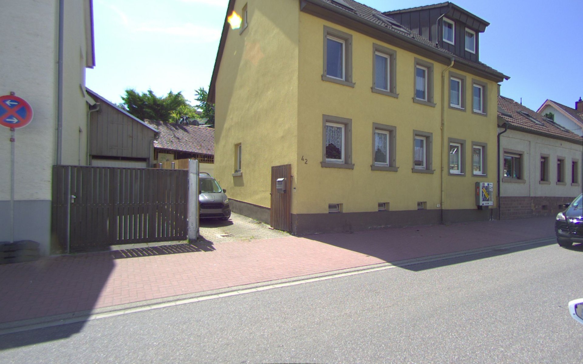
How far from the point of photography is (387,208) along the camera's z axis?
11.0 meters

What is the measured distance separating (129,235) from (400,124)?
9.64 m

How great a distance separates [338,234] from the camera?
895 cm

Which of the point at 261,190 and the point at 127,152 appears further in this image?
the point at 127,152

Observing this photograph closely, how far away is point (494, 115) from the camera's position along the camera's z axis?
14.7 meters

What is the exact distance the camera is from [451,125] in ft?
43.1

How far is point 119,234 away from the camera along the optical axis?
6738 millimetres

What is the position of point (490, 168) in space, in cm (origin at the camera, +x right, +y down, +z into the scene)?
(957, -75, 1455)

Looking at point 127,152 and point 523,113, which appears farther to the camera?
point 523,113

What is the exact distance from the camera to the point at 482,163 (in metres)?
14.3

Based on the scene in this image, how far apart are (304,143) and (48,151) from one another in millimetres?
6190

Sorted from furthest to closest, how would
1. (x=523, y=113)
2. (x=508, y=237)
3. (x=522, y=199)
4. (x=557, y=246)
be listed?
1. (x=523, y=113)
2. (x=522, y=199)
3. (x=508, y=237)
4. (x=557, y=246)

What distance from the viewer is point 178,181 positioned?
287 inches

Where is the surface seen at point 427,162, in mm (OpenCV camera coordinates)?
(5488, -875, 12272)

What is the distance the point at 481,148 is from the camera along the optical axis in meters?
14.3

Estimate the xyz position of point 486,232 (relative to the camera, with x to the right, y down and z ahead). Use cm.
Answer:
(669, 161, 1036)

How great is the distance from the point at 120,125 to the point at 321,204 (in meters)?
10.6

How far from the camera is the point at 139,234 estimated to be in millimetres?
6962

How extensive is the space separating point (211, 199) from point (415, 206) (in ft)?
26.0

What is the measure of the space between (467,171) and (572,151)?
12294 millimetres

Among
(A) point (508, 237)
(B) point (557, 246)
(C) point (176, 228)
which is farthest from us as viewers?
(A) point (508, 237)

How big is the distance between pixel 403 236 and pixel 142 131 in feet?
41.4

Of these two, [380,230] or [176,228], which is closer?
[176,228]
